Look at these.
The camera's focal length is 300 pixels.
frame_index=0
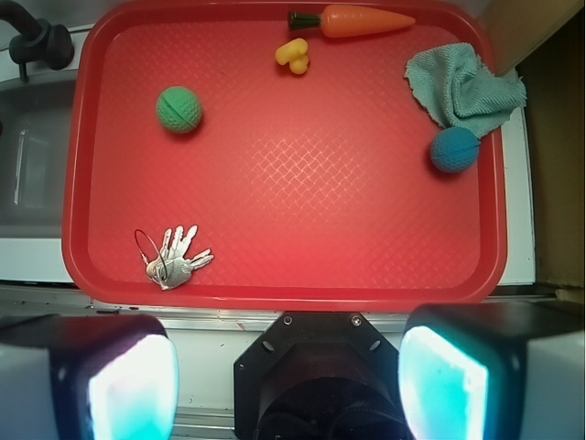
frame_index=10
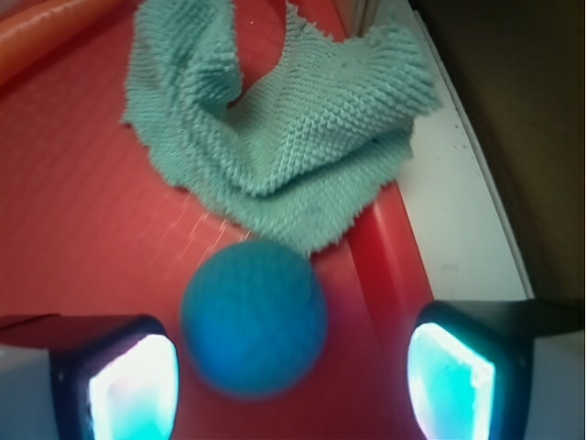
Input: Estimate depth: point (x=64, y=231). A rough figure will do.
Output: 11 centimeters
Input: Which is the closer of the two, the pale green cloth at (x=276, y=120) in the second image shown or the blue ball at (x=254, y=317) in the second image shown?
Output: The blue ball
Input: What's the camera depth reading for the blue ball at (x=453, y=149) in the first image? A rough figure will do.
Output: 25 centimeters
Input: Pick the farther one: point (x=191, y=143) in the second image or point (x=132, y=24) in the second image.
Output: Point (x=132, y=24) in the second image
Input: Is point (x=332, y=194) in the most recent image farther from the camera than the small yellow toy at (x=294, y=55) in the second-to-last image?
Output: No
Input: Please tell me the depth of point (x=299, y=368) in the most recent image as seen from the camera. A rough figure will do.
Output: 7 centimeters
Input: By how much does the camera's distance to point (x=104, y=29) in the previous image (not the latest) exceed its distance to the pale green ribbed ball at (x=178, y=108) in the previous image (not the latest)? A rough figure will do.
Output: 4 centimeters
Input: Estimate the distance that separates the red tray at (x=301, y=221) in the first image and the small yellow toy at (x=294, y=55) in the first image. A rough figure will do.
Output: 15 centimeters
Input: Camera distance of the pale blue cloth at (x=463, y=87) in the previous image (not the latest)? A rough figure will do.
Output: 27 centimeters
